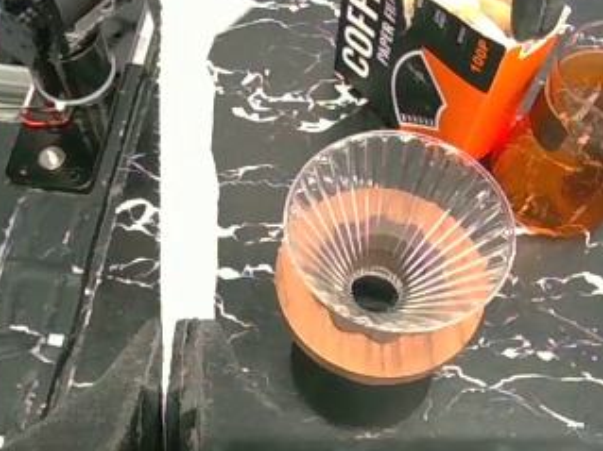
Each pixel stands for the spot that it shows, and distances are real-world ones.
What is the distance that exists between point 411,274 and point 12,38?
31.8 centimetres

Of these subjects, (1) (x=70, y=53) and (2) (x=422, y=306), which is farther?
(1) (x=70, y=53)

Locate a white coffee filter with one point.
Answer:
(186,150)

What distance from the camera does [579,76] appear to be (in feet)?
1.579

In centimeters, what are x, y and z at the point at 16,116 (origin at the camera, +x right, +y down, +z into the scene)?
(-22.8, -8.8, 57.4)

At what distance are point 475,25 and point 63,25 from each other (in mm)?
255

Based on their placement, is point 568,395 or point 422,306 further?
point 568,395

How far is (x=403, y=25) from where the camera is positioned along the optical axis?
1.643 feet

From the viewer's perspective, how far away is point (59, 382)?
0.479 meters

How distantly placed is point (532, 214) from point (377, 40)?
16.1 cm

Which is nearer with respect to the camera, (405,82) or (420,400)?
(420,400)

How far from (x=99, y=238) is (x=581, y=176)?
1.066 ft

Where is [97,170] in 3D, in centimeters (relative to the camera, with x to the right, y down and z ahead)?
(-15.5, -4.2, 55.4)

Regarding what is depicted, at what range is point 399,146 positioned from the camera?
34.4cm

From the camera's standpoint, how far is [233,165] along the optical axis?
0.561 metres

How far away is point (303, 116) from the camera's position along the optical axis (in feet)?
1.916

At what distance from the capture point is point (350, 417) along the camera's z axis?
47.4 centimetres

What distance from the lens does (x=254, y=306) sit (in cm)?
50.8
